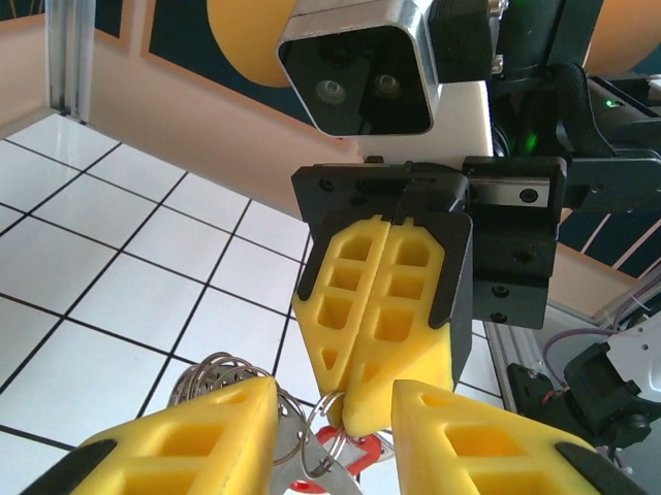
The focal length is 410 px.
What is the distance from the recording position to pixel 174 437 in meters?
0.071

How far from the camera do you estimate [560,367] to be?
0.632 m

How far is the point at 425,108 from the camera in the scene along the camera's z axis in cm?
12.4

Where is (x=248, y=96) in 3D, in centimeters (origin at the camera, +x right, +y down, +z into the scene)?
(-12.0, -23.0, 61.1)

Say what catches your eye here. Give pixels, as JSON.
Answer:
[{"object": "key", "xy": [349, 454]}]

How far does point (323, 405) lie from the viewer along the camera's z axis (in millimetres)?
113

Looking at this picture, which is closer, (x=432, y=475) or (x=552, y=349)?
(x=432, y=475)

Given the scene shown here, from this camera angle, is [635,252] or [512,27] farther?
[635,252]

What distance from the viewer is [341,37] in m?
0.110

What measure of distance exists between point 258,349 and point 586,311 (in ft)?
2.213

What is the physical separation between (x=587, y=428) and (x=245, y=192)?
20.92 inches

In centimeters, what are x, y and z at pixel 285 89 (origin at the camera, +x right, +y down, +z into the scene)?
(-6.3, -23.7, 59.9)

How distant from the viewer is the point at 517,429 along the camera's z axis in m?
0.068

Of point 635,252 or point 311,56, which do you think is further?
point 635,252

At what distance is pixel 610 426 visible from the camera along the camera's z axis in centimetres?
42.1

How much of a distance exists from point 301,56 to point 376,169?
56mm

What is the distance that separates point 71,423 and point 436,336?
12.60 inches

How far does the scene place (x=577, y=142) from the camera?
198 millimetres
